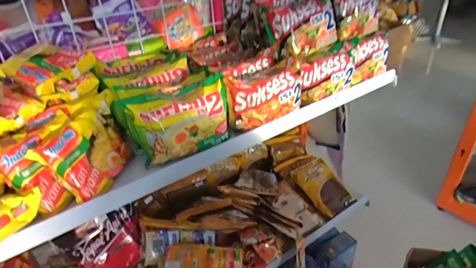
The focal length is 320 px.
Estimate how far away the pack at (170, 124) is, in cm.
52.2
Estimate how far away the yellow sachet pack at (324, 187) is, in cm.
96.3
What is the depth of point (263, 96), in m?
0.55
